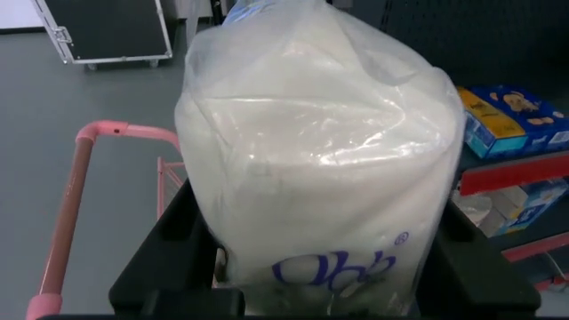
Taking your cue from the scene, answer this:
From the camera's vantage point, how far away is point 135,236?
138.8 cm

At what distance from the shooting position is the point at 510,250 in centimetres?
80.0

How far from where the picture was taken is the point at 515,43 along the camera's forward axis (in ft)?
2.181

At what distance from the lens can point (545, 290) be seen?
3.633ft

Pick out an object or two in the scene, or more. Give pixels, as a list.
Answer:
- paper-roll pack (312, 160)

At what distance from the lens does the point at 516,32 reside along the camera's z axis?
25.43 inches

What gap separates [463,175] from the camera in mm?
452

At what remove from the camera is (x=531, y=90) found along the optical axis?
646 mm

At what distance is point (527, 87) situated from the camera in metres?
0.656
